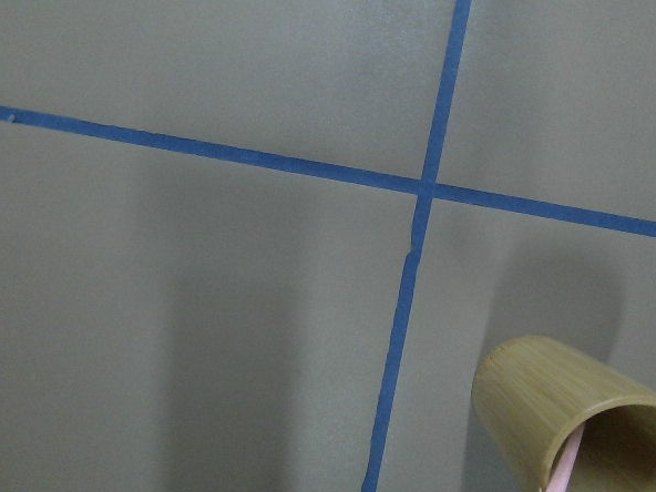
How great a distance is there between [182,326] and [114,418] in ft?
0.26

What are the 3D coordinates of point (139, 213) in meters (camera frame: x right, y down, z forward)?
(-0.125, -0.022, 0.341)

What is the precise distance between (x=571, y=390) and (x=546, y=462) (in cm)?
4.2

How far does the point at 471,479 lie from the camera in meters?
0.35

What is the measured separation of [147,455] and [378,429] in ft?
0.52

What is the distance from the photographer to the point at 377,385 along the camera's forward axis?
0.34 metres

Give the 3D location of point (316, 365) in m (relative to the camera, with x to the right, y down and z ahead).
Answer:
(-0.008, 0.080, 0.344)

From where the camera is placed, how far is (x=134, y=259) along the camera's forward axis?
1.127 ft

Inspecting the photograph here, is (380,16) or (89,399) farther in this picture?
(89,399)

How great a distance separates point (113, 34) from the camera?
13.10 inches

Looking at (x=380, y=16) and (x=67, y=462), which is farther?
(x=67, y=462)

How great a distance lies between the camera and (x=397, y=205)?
335 mm

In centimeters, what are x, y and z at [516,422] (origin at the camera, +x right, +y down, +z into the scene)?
(9.7, 9.1, 26.2)

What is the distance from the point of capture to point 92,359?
349 mm

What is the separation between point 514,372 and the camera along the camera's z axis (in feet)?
0.97

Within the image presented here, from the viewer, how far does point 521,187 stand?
331 millimetres

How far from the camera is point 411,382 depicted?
34.3 cm

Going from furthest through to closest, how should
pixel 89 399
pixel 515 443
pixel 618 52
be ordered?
pixel 89 399, pixel 618 52, pixel 515 443

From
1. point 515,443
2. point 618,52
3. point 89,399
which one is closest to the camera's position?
point 515,443

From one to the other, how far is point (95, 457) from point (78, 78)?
25.6cm

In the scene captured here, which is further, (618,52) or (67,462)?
(67,462)

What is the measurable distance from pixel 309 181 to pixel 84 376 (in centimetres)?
20.3

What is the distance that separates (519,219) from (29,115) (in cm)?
32.8
